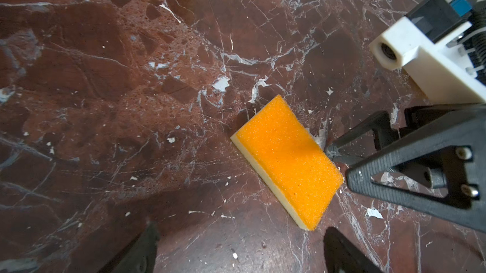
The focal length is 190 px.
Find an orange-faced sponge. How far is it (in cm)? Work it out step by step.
Location: (276, 144)
Edge pixels: (254, 116), (326, 208)
Apparent size = sqrt((326 - 254)**2 + (208 - 116)**2) = 117 px
True size ~ 11.5 cm
Distance = focal length * true size / apparent size = 190 * 11.5 / 117 = 18.7 cm
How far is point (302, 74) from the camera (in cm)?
26.0
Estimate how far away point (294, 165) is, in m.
0.196
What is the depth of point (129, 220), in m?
0.153
